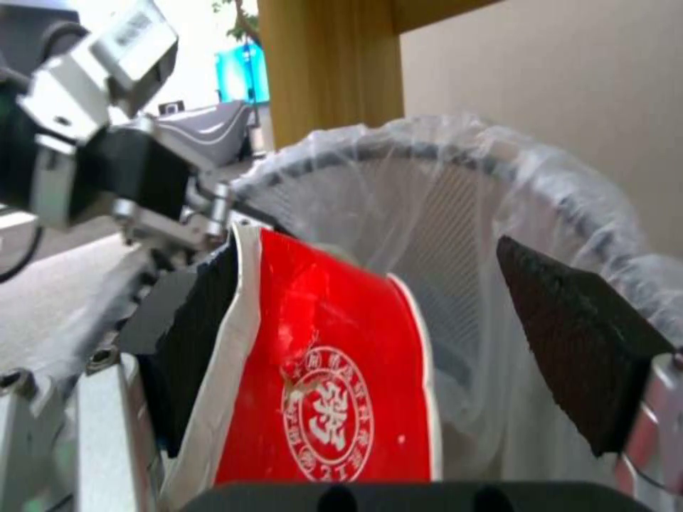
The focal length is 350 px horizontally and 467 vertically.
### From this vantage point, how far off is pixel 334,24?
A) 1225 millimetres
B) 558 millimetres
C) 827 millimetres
B) 558 millimetres

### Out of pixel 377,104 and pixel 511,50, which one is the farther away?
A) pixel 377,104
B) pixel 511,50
B) pixel 511,50

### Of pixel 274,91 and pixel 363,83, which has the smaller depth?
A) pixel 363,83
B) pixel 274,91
B) pixel 274,91

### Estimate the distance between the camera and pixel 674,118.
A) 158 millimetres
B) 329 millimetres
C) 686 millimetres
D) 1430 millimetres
C) 686 millimetres

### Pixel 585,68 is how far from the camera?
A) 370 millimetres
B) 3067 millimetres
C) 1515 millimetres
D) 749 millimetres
D) 749 millimetres

